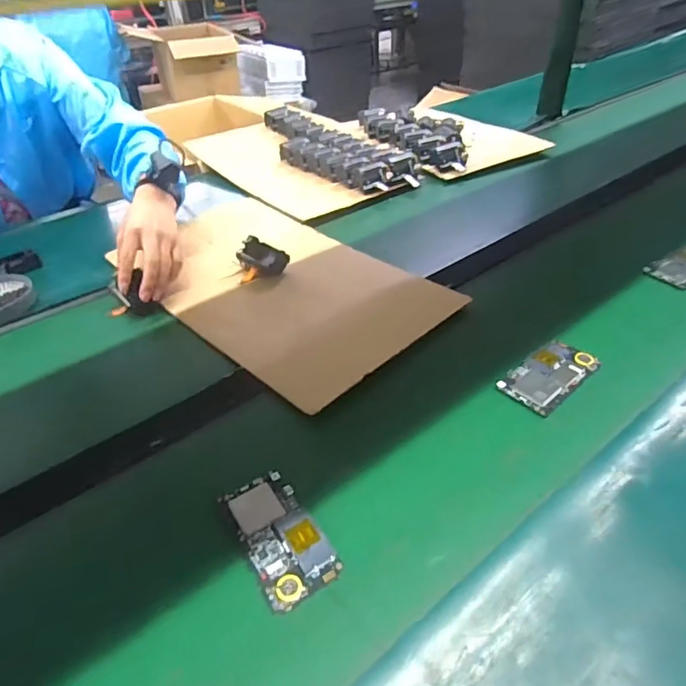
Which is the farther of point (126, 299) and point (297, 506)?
point (126, 299)

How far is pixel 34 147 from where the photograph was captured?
98.7cm

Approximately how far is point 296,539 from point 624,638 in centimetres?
26.2

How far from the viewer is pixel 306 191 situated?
3.419 ft

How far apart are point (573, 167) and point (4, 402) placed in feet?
3.818

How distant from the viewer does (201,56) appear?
2.324 metres

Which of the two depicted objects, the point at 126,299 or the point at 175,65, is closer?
the point at 126,299

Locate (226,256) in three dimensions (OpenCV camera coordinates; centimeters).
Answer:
(-18.8, -13.9, 83.9)

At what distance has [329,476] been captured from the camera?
1.663 ft

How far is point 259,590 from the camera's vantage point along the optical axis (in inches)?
16.68

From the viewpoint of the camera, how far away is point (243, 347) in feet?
2.204

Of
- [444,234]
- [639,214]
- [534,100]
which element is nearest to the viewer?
[639,214]

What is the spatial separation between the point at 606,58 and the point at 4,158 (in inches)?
84.43

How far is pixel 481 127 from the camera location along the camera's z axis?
47.72 inches

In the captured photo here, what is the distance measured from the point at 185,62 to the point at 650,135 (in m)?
1.975

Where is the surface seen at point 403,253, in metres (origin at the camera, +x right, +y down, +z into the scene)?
(0.126, -0.185, 1.080)

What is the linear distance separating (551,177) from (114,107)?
868 mm

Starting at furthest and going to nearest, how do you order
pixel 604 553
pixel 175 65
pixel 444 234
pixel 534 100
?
pixel 175 65, pixel 534 100, pixel 444 234, pixel 604 553

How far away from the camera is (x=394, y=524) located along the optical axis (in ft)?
1.509

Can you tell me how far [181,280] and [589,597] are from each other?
25.63 inches

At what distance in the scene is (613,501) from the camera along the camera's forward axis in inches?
17.93

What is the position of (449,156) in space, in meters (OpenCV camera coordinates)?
(0.219, -0.383, 1.069)

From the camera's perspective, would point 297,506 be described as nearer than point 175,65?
Yes
